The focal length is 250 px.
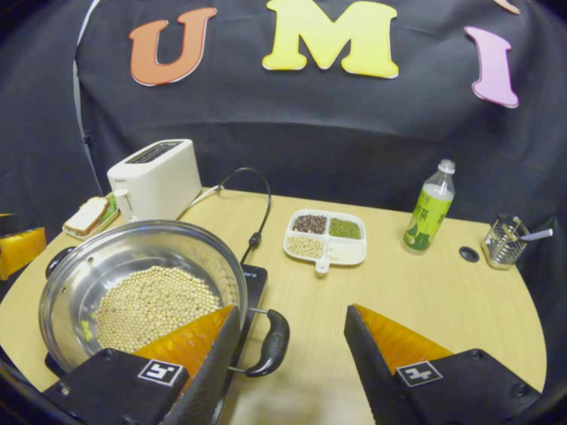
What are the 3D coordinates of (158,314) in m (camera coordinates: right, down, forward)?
(-0.144, 0.131, 0.225)

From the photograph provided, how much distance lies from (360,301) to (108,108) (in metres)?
0.959

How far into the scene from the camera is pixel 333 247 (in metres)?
0.435

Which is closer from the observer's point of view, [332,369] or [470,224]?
[332,369]

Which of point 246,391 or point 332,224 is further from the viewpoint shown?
point 332,224

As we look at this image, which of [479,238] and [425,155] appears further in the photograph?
[425,155]

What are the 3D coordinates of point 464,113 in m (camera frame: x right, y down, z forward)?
(0.502, -0.323, 0.478)

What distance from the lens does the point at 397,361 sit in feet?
0.247

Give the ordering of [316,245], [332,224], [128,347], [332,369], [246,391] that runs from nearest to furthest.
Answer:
[128,347] → [246,391] → [332,369] → [316,245] → [332,224]

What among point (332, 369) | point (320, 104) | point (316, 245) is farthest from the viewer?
point (320, 104)

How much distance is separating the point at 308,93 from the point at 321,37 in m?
0.193

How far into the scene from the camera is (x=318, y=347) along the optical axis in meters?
0.276

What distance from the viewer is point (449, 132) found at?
52.2cm

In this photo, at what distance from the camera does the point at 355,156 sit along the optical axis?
0.627 metres

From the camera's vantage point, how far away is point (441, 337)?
0.265m

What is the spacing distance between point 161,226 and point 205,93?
48.5 centimetres

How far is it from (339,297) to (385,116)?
1.704ft

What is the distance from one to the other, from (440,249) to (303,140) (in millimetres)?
465

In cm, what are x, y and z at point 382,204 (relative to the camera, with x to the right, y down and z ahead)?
(30.5, -2.7, 69.4)

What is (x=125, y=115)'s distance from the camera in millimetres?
607

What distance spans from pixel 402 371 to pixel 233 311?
108mm

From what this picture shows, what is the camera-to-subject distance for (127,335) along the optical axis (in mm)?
193

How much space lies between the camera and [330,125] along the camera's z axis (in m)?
0.592
